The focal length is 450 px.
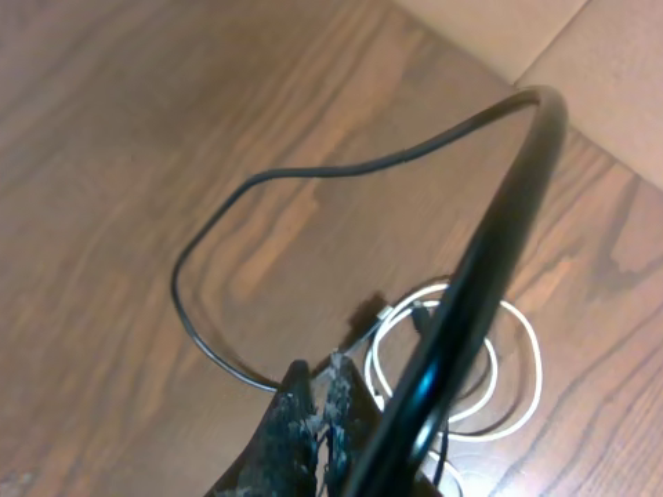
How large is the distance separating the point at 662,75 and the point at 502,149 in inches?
4.25

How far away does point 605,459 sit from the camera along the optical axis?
1.084ft

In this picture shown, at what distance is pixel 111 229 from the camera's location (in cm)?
33.8

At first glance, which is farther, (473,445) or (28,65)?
(28,65)

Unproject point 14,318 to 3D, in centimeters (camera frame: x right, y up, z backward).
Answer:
(-23.8, -5.2, -32.4)

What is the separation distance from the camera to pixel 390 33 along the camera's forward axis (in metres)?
0.375

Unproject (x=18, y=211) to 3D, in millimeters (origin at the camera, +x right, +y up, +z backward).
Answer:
(-244, 29, -337)

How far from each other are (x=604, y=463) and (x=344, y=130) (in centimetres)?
31.3

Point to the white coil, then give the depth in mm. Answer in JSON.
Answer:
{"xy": [524, 362], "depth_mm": 338}

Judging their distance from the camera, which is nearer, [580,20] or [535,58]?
[580,20]

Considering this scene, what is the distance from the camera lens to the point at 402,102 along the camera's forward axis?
0.365 meters

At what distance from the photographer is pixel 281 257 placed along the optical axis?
0.341 meters

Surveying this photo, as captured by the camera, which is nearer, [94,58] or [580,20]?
[580,20]

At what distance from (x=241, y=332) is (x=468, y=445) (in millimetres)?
185

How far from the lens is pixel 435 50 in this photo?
0.374m

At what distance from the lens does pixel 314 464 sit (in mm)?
60

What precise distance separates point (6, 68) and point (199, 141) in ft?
0.574

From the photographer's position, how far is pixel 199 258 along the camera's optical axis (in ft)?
1.110
